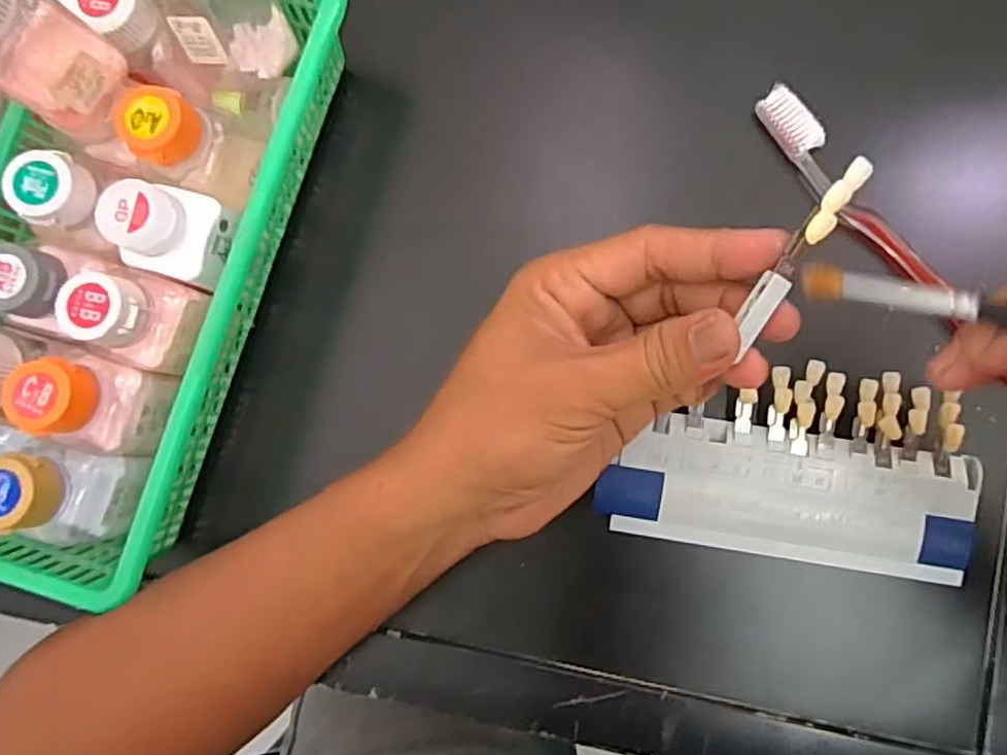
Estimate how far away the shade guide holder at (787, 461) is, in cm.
32.2
